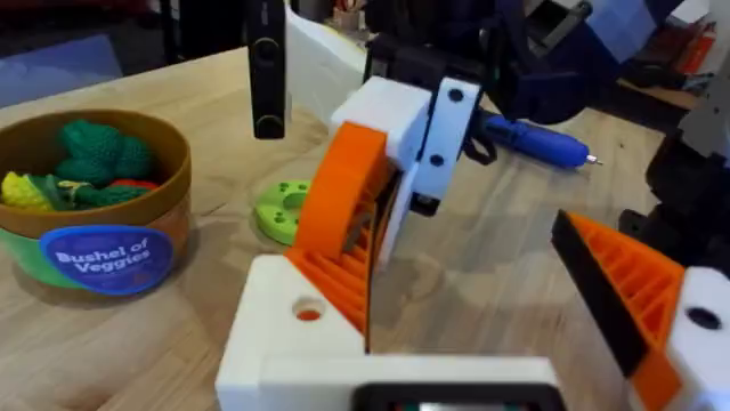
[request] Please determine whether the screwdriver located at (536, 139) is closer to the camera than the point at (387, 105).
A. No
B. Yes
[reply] A
